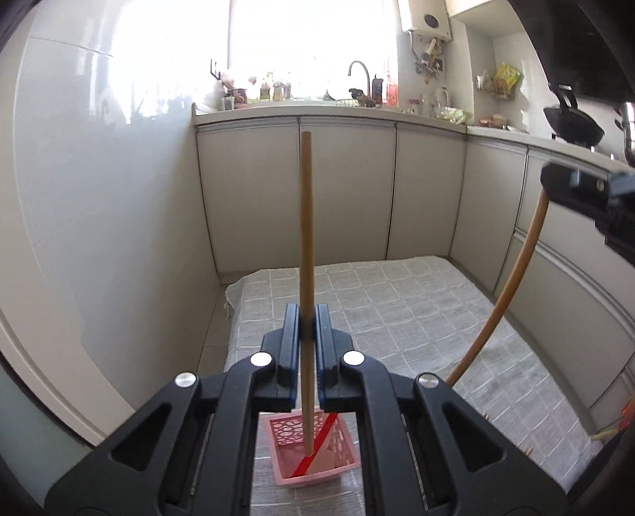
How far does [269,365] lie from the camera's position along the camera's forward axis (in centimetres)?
7.6

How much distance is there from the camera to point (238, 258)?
3.245 ft

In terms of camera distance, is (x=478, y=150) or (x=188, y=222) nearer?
(x=188, y=222)

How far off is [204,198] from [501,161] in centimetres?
121.7

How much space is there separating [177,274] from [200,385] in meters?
0.650

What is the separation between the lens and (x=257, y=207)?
2.992 ft

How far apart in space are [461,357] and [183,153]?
88.2 centimetres

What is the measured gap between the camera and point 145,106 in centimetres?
39.3

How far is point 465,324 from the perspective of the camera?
0.415m

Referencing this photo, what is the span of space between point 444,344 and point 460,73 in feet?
5.540

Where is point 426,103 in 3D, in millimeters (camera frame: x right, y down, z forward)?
(812, -1004, 1277)

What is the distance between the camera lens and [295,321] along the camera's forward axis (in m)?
0.103

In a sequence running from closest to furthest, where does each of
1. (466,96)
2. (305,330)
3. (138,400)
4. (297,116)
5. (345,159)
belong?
(305,330)
(138,400)
(297,116)
(345,159)
(466,96)

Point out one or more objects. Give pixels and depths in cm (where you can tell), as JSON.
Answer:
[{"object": "grey checked cloth", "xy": [417, 302], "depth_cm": 49.1}, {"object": "plain wooden chopstick", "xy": [306, 246]}, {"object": "pink latticed basket", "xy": [341, 441], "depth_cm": 17.8}]

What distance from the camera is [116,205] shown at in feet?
1.128

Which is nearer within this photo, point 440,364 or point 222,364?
point 440,364

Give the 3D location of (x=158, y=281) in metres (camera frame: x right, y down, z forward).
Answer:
(-0.357, 0.072, 0.510)

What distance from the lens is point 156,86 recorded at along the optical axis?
1.365 feet
